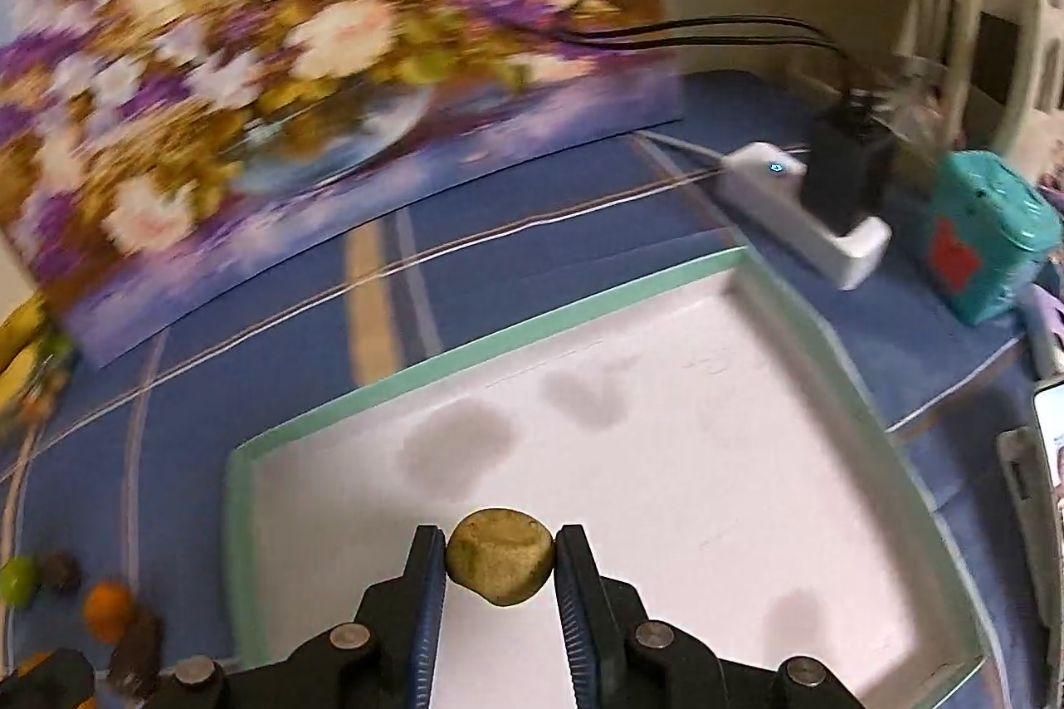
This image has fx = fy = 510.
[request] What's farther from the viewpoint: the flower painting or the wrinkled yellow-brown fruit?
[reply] flower painting
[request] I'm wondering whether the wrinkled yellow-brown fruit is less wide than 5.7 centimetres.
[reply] Yep.
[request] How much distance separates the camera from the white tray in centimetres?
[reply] 22.7
